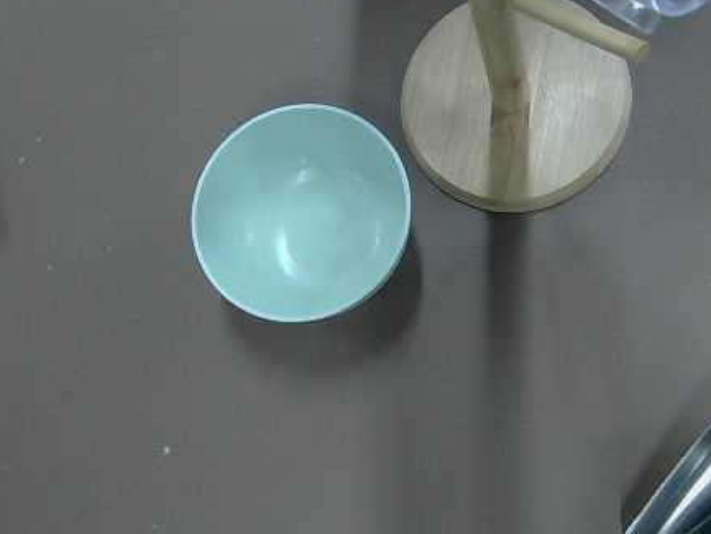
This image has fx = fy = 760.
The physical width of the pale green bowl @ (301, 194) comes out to 13.2 cm.
